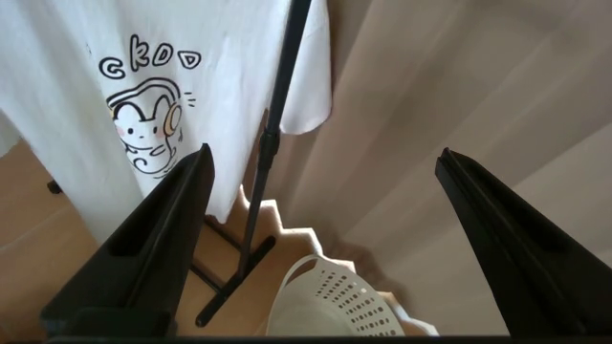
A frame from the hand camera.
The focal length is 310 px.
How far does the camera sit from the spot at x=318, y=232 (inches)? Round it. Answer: 46
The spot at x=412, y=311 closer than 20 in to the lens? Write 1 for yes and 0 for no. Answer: 0
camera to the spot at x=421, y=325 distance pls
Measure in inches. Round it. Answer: 44
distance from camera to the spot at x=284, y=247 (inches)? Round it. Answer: 47
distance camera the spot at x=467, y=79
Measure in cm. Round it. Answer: 54
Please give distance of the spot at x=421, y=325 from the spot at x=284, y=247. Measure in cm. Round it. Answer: 57
